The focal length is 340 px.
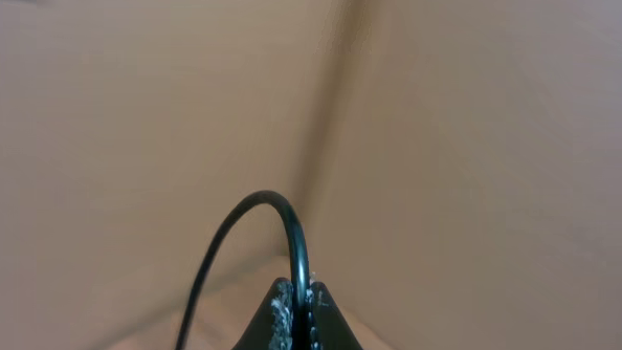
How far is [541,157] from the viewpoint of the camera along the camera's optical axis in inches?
18.26

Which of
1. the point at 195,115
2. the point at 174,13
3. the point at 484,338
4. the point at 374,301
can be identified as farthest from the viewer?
the point at 374,301

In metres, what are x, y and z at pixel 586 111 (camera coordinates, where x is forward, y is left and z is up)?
(0.423, -0.342, 0.079)

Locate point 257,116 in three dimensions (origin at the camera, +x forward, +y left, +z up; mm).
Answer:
(575, 91, 98)

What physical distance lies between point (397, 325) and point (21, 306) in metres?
0.620

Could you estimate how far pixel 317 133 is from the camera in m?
0.696

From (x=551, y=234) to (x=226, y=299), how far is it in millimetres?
591

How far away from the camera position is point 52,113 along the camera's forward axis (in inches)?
14.03

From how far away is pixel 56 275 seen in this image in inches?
17.82

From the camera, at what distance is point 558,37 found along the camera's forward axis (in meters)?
0.426

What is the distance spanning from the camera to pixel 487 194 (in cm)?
51.9

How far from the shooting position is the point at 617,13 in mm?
389

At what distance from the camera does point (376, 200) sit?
0.649m

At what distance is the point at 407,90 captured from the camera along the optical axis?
0.564m

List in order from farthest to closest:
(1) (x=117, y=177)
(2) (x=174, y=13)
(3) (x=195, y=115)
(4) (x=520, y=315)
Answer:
(4) (x=520, y=315) → (3) (x=195, y=115) → (1) (x=117, y=177) → (2) (x=174, y=13)

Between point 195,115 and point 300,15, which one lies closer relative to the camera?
point 195,115

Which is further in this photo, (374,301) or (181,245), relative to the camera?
(374,301)

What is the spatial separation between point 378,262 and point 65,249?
52.3 cm

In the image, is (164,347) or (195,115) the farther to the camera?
(164,347)

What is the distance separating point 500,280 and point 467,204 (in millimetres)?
128

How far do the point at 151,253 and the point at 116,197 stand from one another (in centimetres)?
12.8

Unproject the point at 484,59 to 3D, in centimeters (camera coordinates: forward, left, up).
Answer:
(48.3, -24.5, 16.4)

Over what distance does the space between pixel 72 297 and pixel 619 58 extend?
2.545 feet
